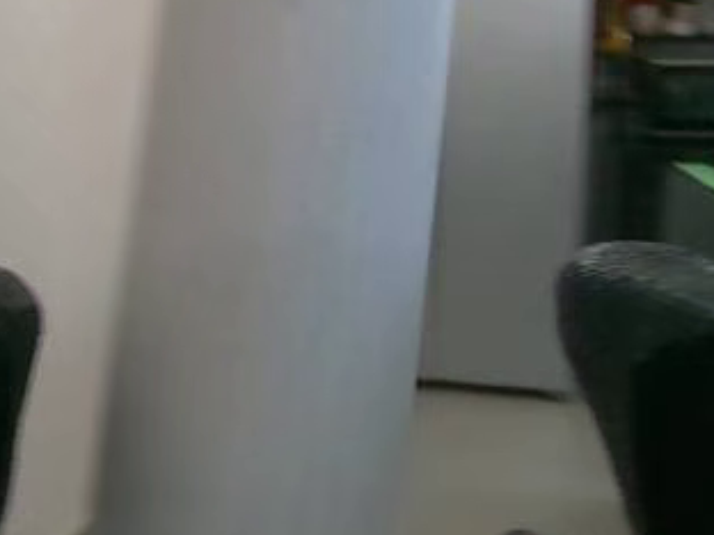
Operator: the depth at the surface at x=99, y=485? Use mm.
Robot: The depth is 87 millimetres.
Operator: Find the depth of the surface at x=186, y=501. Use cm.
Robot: Depth: 8.4 centimetres.
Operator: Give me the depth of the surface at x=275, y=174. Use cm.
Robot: Somewhere near 8.5 centimetres.
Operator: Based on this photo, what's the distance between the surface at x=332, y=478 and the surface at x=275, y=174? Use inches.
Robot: Best guess: 1.1 inches.
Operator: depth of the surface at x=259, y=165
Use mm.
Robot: Looks like 85 millimetres.
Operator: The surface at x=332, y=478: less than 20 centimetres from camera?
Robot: yes
